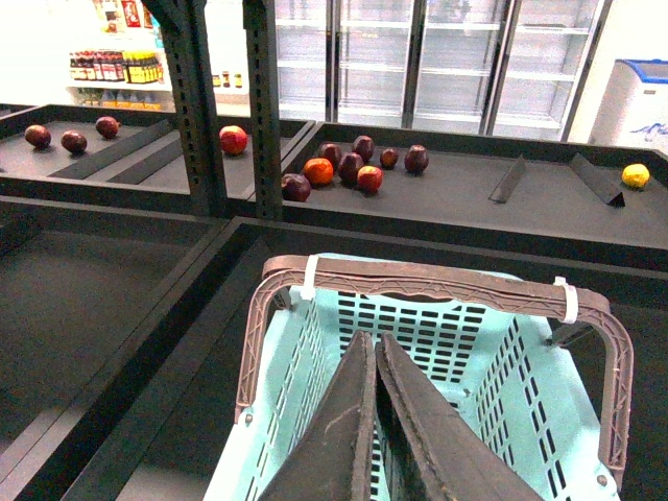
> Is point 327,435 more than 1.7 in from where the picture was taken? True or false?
True
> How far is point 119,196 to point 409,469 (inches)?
44
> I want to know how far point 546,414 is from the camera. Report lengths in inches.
15
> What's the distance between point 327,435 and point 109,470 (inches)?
21
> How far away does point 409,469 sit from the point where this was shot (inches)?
3
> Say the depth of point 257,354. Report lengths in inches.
13
